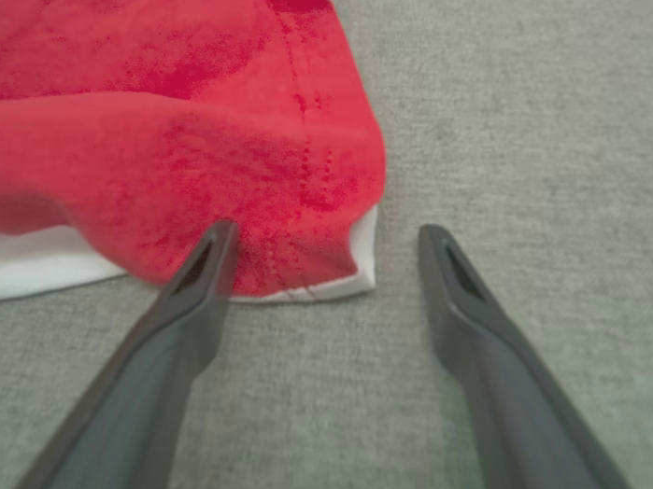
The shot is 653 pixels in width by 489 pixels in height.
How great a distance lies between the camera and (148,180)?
11.0cm

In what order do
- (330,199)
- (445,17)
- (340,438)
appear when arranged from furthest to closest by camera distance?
(445,17)
(330,199)
(340,438)

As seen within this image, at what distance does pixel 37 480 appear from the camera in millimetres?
56

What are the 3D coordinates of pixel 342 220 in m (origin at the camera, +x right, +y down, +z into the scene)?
(0.004, -0.006, 0.107)

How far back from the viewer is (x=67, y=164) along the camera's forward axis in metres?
0.108

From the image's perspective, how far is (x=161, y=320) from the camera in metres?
0.080

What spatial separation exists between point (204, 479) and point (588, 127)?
0.130 meters

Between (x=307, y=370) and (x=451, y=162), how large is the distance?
67mm

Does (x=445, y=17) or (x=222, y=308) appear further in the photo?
(x=445, y=17)

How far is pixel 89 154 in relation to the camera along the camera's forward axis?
0.355ft

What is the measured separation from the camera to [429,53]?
15.0 cm

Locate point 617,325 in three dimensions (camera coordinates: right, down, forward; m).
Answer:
(0.061, 0.017, 0.093)

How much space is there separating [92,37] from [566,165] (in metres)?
0.139

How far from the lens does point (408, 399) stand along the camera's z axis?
0.294 feet

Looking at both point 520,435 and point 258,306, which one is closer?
point 520,435

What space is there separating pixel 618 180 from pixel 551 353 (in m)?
0.053

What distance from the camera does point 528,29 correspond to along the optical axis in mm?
153

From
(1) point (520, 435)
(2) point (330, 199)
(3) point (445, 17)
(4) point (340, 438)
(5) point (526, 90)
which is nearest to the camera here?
(1) point (520, 435)

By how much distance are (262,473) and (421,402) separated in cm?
3.4

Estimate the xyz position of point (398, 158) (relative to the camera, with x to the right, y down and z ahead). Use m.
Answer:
(0.020, -0.024, 0.125)

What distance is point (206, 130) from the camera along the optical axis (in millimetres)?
110

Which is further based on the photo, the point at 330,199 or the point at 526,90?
the point at 526,90

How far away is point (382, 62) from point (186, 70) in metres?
0.062
